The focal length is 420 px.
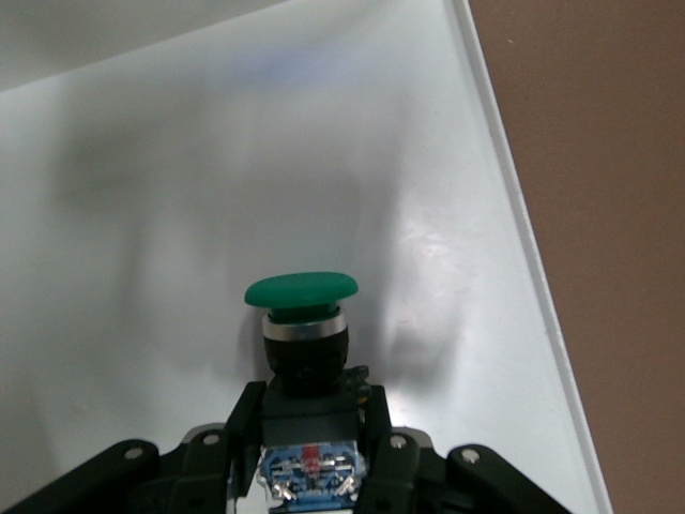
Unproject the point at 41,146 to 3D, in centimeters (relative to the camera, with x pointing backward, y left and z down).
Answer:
(-16.4, 12.1, -4.5)

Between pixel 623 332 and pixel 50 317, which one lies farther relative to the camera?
pixel 623 332

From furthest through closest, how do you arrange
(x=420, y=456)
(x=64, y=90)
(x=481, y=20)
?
1. (x=481, y=20)
2. (x=64, y=90)
3. (x=420, y=456)

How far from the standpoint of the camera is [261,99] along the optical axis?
16.7 cm

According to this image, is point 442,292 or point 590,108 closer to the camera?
point 442,292

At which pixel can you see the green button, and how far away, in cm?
[301, 292], 13.8 cm

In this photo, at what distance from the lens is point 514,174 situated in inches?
8.94

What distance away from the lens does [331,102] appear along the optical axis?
0.167 m

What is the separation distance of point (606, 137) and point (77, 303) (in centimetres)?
27.3

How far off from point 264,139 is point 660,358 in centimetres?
24.3

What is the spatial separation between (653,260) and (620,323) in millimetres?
39

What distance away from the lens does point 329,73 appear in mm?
167

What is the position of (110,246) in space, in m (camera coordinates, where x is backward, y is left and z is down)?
(-0.169, 0.096, -0.005)

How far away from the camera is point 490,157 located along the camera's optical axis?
0.172m

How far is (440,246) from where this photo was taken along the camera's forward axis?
0.173 meters

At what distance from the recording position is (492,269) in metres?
0.174

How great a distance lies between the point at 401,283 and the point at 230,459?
0.093 m

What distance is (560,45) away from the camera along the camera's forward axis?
22.3 centimetres
